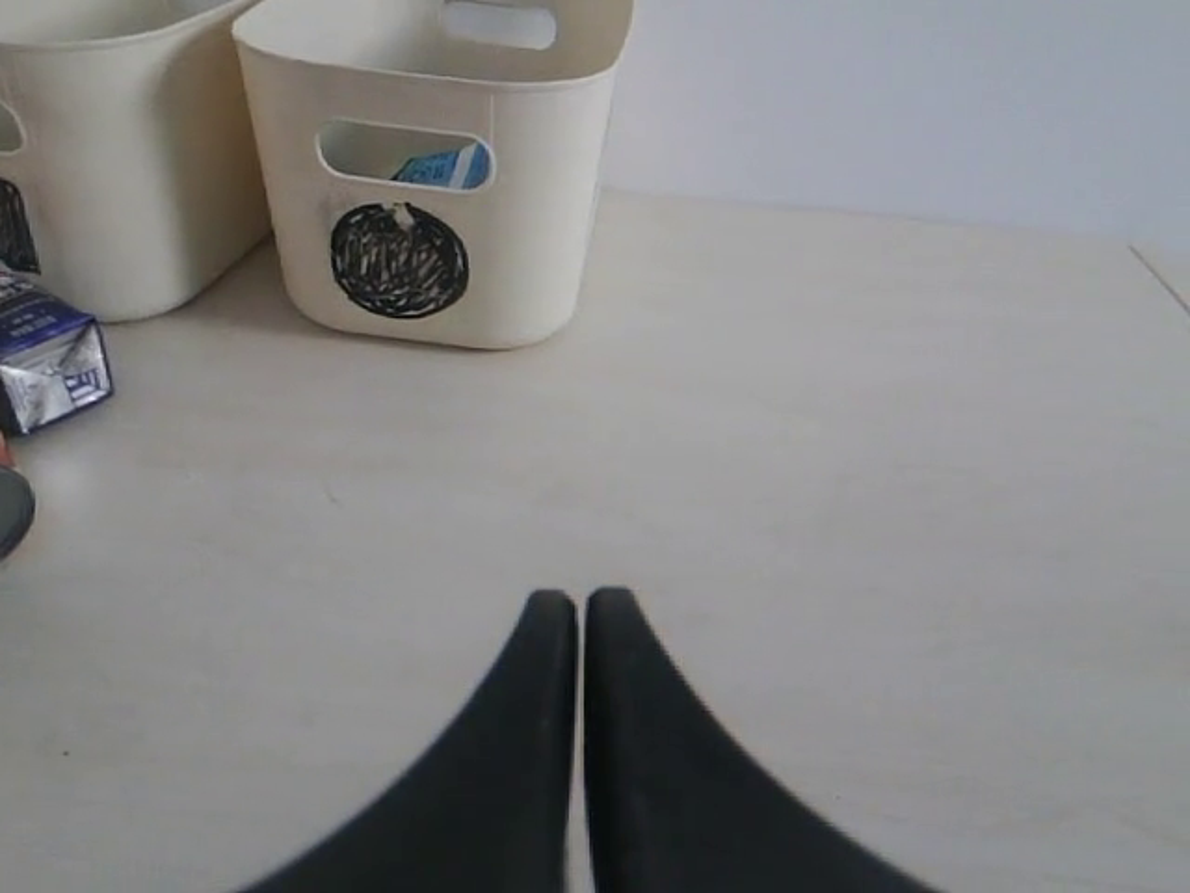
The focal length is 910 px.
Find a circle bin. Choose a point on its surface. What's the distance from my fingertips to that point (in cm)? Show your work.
Where the fingertips would meet: at (588, 650), depth ≈ 12.0 cm
Circle bin: at (365, 88), depth ≈ 38.9 cm
Forward = object depth - fingertip depth = 38.9 - 12.0 = 26.9 cm
Right of the fingertips ≈ -9.5 cm
Down from the fingertips ≈ -16.7 cm
Total distance = √(forward² + right² + down²) = √(26.9² + (-9.5)² + (-16.7)²) = 33.1 cm
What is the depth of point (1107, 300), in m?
0.588
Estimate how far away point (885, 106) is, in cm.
61.7
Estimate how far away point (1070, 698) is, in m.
0.330
